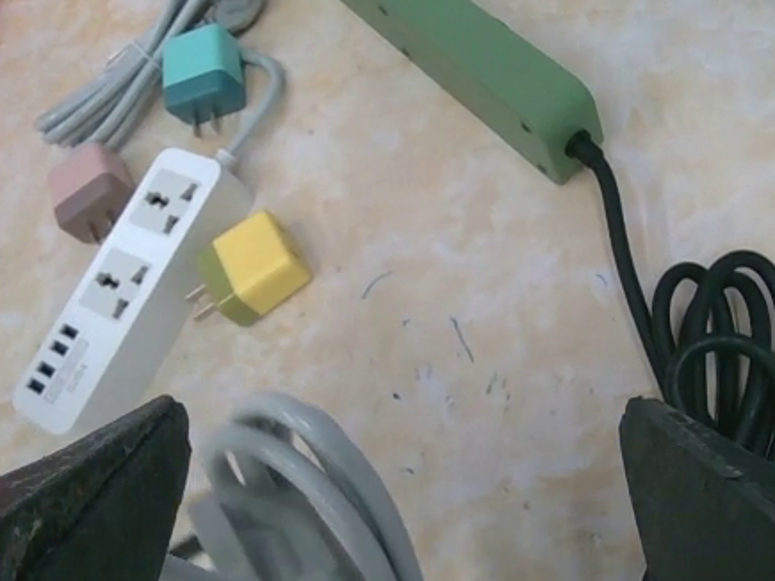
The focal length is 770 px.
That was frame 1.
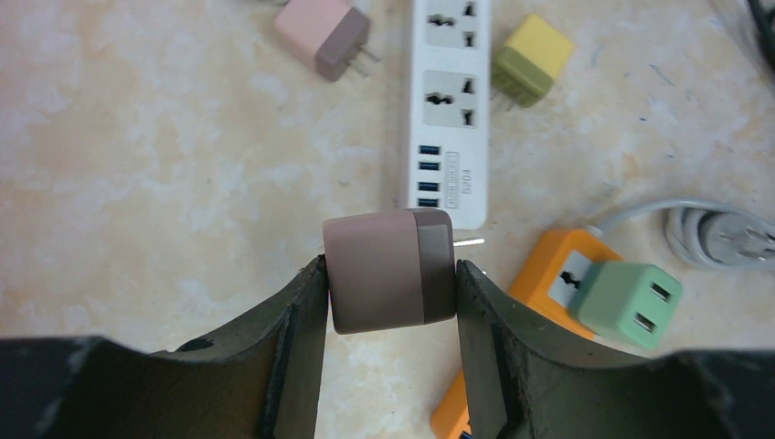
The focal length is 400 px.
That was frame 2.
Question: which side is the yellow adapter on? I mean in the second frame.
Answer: Right.

